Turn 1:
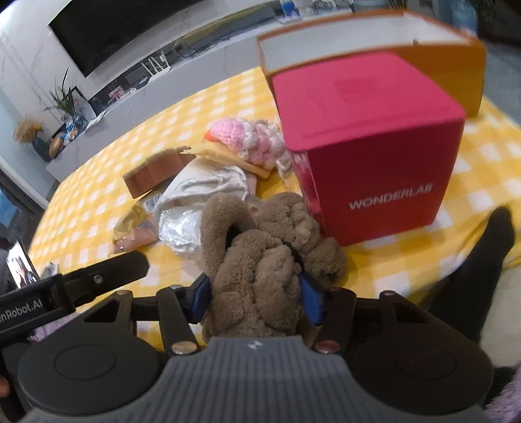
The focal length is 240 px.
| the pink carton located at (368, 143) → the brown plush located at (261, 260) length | 3.3 inches |
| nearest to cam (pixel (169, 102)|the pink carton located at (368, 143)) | The pink carton located at (368, 143) |
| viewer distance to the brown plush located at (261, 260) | 5.0 inches |
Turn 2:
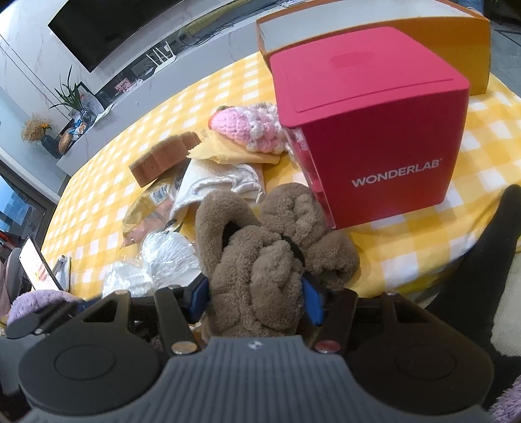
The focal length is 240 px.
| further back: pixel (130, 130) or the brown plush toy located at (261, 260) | Pixel (130, 130) |
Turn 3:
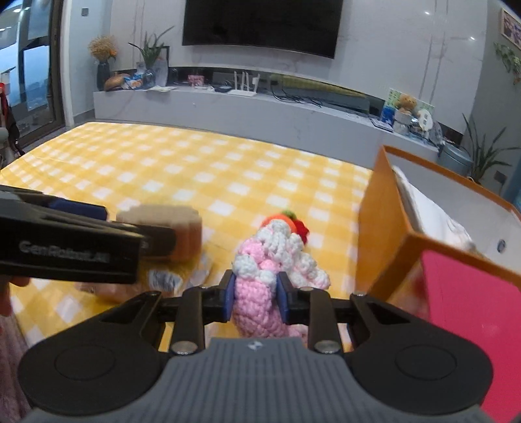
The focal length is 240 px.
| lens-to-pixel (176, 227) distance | 6.8 inches |
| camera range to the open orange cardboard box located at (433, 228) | 7.8 inches |
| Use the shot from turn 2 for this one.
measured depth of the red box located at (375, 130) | 4.4 inches |
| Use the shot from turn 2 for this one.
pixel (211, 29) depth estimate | 54.8 inches |
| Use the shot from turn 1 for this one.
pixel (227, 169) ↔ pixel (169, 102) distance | 67.3 inches |
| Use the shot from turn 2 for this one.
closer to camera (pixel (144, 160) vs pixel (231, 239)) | Pixel (231, 239) |
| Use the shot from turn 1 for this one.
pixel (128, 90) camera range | 65.3 inches |
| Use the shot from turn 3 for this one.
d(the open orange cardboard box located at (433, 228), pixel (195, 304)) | 9.2 inches |
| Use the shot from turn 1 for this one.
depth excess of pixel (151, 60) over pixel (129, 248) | 46.9 inches |
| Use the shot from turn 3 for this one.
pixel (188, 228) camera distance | 7.1 inches |
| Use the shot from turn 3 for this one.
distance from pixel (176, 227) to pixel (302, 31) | 68.0 inches |
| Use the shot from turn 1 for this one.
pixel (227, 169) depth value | 9.4 inches |
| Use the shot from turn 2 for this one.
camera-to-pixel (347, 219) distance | 7.4 inches |
